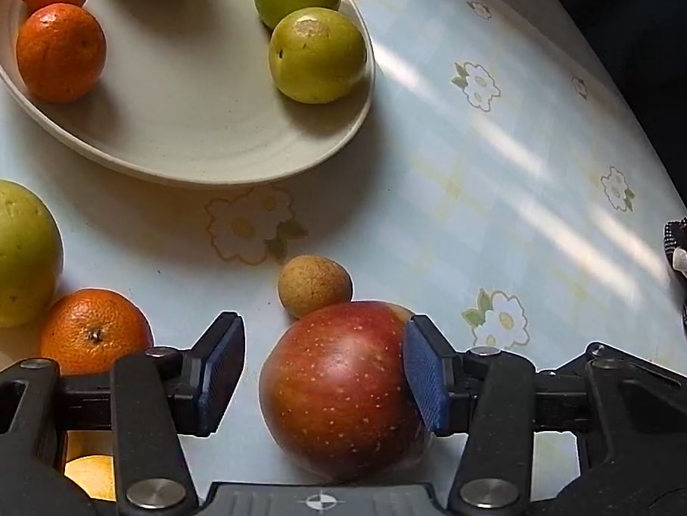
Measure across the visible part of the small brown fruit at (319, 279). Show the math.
Real size ≈ 2.5 cm
Edges: (278, 295), (345, 270)
Apparent size = √((345 - 278)² + (295 - 270)²) = 72 px
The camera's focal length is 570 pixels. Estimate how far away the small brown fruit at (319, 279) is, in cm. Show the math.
Depth = focal length × real size / apparent size = 570 × 2.5 / 72 = 19.8 cm
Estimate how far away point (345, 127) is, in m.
0.239
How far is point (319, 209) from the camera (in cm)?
23.7
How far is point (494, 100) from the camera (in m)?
0.343
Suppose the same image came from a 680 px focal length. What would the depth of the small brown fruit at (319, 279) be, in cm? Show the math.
Depth = focal length × real size / apparent size = 680 × 2.5 / 72 = 23.6 cm
